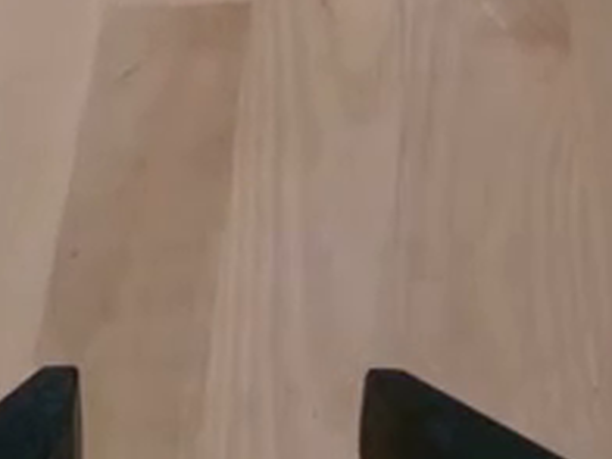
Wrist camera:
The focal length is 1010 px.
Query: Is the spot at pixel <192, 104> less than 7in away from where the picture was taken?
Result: No
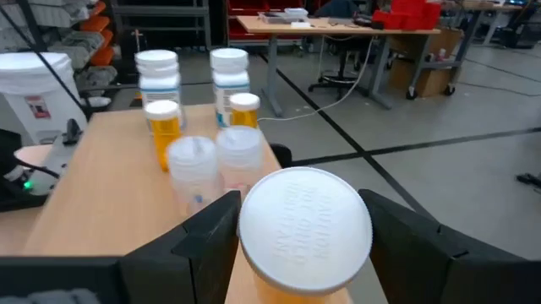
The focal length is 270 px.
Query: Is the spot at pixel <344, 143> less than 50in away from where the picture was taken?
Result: No
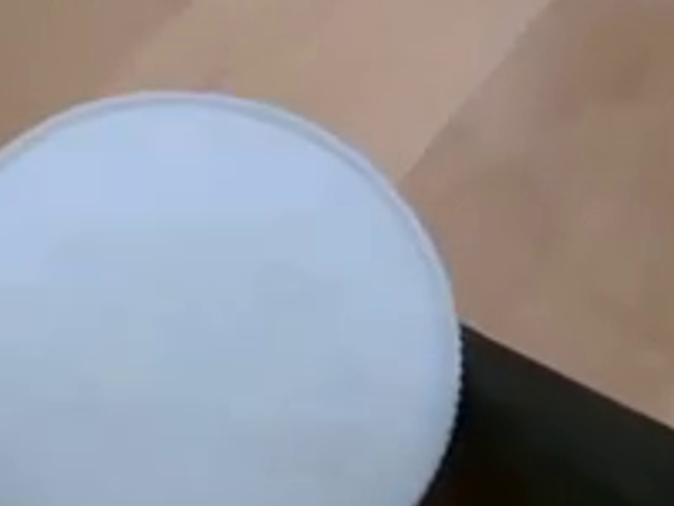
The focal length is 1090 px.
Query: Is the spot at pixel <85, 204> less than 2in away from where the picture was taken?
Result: No
